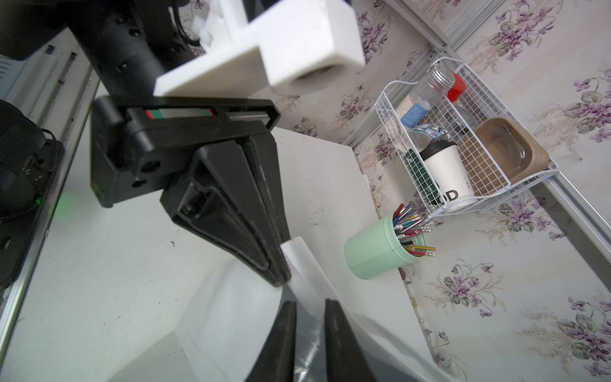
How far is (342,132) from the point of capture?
2.660 feet

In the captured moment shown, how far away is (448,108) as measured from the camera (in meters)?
0.478

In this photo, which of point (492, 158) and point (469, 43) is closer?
point (492, 158)

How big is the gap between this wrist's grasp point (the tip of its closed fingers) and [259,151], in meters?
0.082

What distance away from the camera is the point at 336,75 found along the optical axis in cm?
8.4

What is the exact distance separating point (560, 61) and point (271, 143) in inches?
25.31

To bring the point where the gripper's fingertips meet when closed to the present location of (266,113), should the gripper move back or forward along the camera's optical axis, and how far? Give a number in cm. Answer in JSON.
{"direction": "forward", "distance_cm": 5.8}

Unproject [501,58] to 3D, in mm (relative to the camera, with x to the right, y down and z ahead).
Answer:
(458, -291, 505)

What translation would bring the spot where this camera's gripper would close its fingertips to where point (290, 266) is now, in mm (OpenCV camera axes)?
(-10, -11, 24)

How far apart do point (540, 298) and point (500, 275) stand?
0.067m

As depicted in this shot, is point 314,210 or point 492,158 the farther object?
point 314,210

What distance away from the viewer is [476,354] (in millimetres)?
497

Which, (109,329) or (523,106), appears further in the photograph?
(523,106)

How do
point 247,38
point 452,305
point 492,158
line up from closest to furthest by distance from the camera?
point 247,38 < point 492,158 < point 452,305

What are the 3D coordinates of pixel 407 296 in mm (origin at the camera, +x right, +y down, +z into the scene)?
(272, 271, 582)

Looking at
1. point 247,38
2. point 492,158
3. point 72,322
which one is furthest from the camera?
point 492,158

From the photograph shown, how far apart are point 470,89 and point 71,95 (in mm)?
826

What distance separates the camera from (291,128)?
73.4cm

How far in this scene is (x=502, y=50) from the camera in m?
0.504

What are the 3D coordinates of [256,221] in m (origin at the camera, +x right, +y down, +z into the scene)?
(-0.026, 0.015, 0.112)

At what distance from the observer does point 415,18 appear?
0.497 metres

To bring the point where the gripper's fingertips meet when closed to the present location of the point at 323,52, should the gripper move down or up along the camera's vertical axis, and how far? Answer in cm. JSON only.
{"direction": "up", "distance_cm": 9.0}

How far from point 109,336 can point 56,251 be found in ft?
0.418

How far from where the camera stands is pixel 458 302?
0.536 meters

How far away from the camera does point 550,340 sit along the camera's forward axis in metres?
0.413

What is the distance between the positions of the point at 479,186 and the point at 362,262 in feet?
0.900

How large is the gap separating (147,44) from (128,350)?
1.103ft
